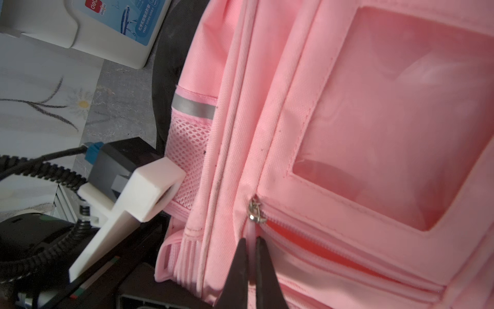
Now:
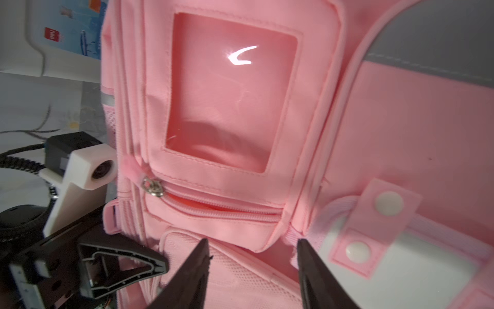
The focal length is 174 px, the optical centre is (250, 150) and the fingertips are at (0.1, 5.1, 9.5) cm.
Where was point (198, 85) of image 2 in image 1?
[351, 104]
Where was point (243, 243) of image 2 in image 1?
out of view
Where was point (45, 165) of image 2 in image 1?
[87, 180]
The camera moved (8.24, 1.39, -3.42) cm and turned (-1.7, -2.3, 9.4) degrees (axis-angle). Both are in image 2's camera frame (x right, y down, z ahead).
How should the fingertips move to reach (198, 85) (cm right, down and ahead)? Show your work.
Match in image 1: (351, 104)
Lens distortion: small
Corrected for the turn = (351, 104) rotated by (1.7, 2.3, -9.4) degrees = (352, 80)
Disparity in x = 352 - 198 = 154 px
Pixels from centre = 352 - 250 = 102 px
Depth = (focal length × move right - pixels from centre × move ahead) / disparity = (174 × 8.24 - 102 × (-3.42)) / 154 = (1433.76 - (-348.84)) / 154 = 1782.6 / 154 = 11.6 cm
Right of the camera ≈ -3.5 cm
Down from the camera ≈ -4.1 cm
From the fingertips = (right, down, depth) - fingertips = (-3.5, -4.1, 11.6) - (0.1, 5.1, 9.5) = (-3.6, -9.2, 2.1) cm
Between the fingers? no
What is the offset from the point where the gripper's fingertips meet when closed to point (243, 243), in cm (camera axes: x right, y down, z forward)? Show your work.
Match in image 1: out of view, so can't triangulate
Estimated depth ≈ 12.7 cm
Right of the camera ≈ -0.5 cm
Down from the camera ≈ 6.4 cm
From the fingertips = (right, down, depth) - fingertips = (-0.5, 6.4, 12.7) - (0.1, 5.1, 9.5) = (-0.6, 1.3, 3.2) cm
Between the fingers? no
